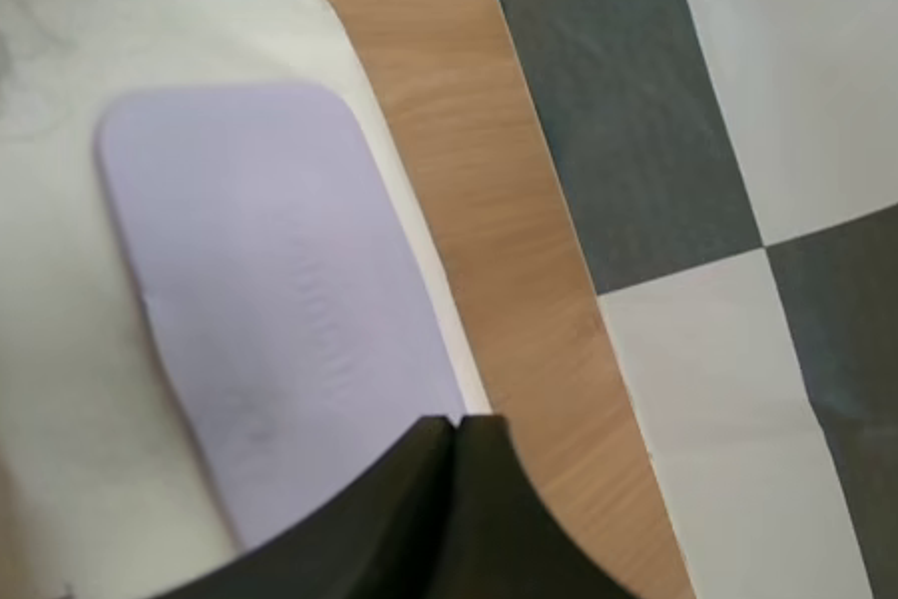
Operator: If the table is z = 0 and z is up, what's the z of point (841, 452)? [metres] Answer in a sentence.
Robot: Point (841, 452) is 0.09 metres above the table.
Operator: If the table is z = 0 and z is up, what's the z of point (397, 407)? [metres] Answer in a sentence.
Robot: Measured up from the table, point (397, 407) is at 0.07 metres.
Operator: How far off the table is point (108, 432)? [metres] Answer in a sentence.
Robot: Relative to the table, the height of point (108, 432) is 0.07 metres.
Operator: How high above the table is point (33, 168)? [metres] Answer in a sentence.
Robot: Relative to the table, the height of point (33, 168) is 0.07 metres.
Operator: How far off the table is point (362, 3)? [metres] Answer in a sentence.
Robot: Relative to the table, the height of point (362, 3) is 0.00 metres.
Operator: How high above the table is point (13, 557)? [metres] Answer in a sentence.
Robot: Point (13, 557) is 0.05 metres above the table.
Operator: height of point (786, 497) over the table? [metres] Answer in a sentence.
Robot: Measured up from the table, point (786, 497) is at 0.06 metres.
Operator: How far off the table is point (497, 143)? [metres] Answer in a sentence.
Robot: Point (497, 143) is 0.00 metres above the table.
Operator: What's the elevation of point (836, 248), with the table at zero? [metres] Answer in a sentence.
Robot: Measured up from the table, point (836, 248) is at 0.12 metres.
